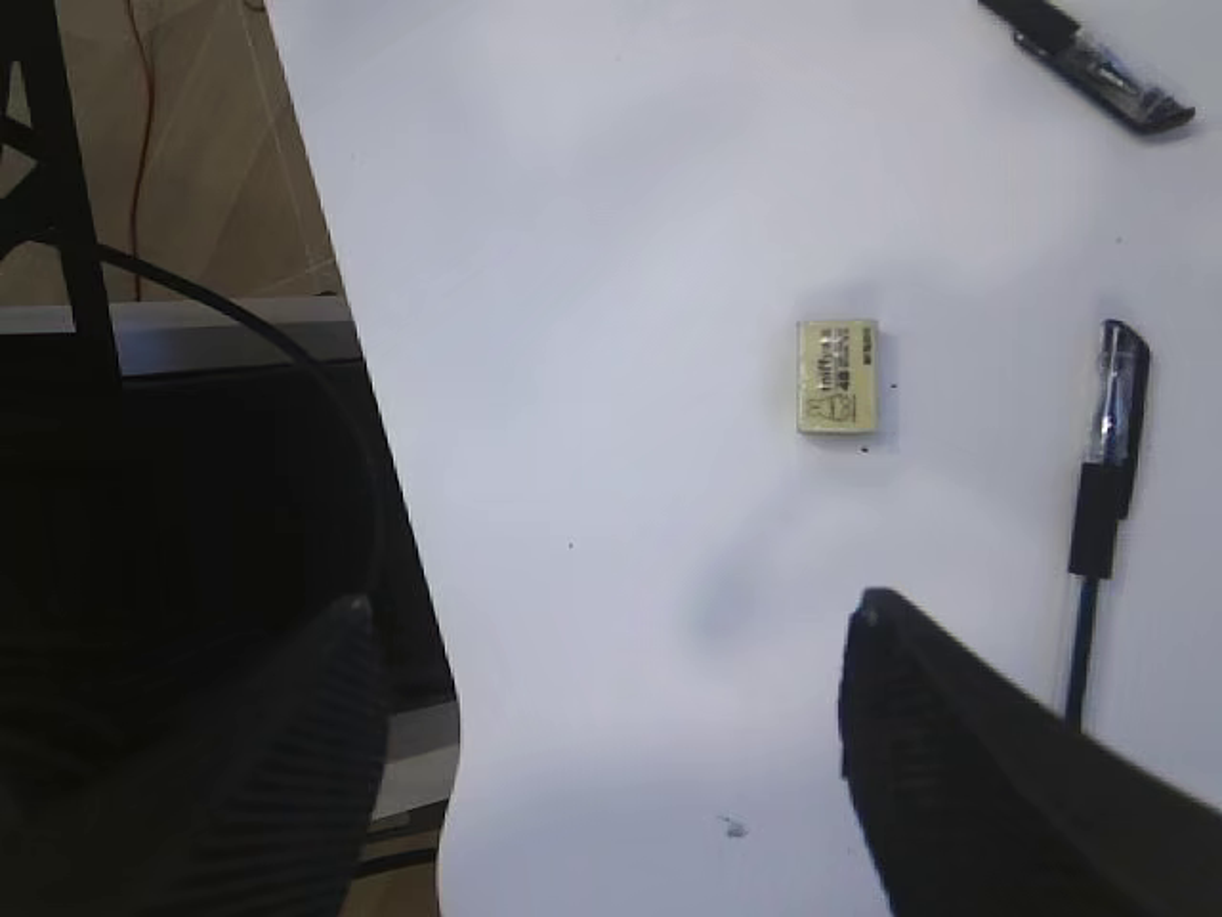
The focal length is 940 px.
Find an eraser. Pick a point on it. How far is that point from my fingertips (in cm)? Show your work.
Where the fingertips would meet: pixel (606, 618), depth: about 12.1 cm
Eraser: pixel (839, 377), depth: about 26.2 cm
Ahead = object depth - fingertip depth = 26.2 - 12.1 = 14.1 cm
Right of the fingertips: about 6.4 cm
Down from the fingertips: about -3.8 cm
Distance = sqrt(ahead^2 + right^2 + down^2) = sqrt(14.1^2 + 6.4^2 + (-3.8)^2) = 15.9 cm
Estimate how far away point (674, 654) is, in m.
0.279
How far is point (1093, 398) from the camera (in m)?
0.255
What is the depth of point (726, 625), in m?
0.276
